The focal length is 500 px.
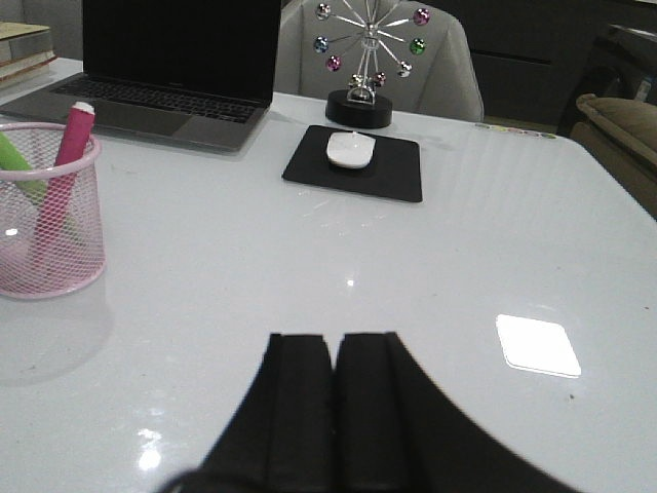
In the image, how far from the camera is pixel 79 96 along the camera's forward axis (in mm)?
697

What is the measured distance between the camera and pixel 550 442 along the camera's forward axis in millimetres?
305

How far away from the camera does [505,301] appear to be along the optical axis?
1.394ft

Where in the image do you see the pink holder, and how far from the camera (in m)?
(46, 216), 0.330 m

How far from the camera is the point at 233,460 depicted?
0.250ft

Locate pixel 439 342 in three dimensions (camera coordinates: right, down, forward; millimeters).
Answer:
(84, 79, 370)

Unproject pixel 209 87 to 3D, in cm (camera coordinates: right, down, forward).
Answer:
(-17.9, -22.8, 78.7)

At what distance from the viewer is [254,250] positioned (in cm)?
44.3

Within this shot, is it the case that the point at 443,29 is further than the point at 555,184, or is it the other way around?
the point at 443,29

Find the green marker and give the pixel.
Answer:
(15, 156)

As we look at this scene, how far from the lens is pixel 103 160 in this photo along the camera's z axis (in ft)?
1.826

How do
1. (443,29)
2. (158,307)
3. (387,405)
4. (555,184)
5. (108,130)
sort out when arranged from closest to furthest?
(387,405)
(158,307)
(108,130)
(555,184)
(443,29)

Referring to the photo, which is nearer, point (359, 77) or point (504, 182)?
point (504, 182)

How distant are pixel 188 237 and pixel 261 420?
0.379 meters

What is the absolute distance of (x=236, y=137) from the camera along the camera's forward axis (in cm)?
64.5

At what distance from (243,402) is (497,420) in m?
0.267

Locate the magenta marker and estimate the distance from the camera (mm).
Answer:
[76,134], 351 mm

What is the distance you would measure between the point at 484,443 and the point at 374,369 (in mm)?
28

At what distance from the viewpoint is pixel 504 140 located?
0.807 metres

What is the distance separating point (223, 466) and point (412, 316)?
0.328m
